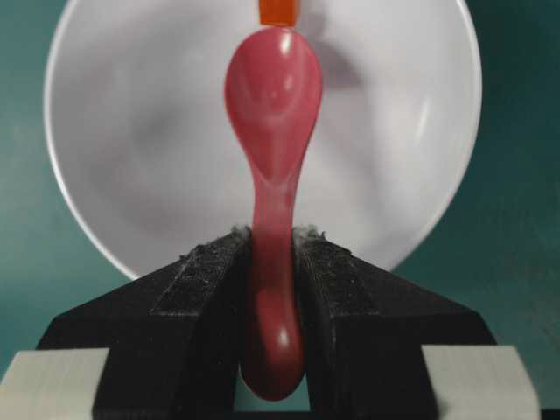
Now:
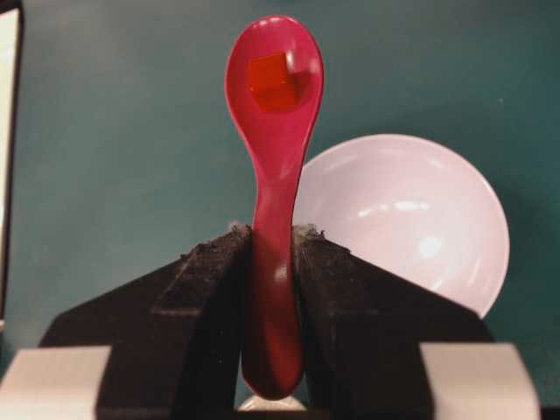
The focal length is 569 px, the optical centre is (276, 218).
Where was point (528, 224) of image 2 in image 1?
[506, 19]
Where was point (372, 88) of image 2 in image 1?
out of view
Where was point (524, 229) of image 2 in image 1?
[500, 29]
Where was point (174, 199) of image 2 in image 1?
out of view
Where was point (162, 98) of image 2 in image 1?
out of view
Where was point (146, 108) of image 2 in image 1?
out of view
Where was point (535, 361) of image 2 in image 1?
[511, 245]
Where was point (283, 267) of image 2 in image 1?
moved
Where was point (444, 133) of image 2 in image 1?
out of view
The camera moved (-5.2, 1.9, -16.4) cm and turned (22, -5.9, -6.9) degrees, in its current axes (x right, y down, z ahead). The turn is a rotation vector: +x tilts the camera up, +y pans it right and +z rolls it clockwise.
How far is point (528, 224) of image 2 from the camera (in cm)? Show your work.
Same point in image 1: (506, 19)
Lens distortion: small
With the camera's turn undone = (506, 19) rotated by (-22, 5.9, 6.9) degrees = (574, 273)
Parallax in y = 273 - 224 = 49 px
Pixels from centre = 273 - 218 = 55 px
Depth = (focal length * move down - pixels from centre * move ahead) / parallax = (569 * 1.9 - 55 * (-16.4)) / 49 = (1081.1 - (-902)) / 49 = 1983.1 / 49 = 40.5 cm
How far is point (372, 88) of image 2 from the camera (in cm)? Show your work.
Same point in image 1: out of view, so can't triangulate
Depth by eye: about 48.7 cm
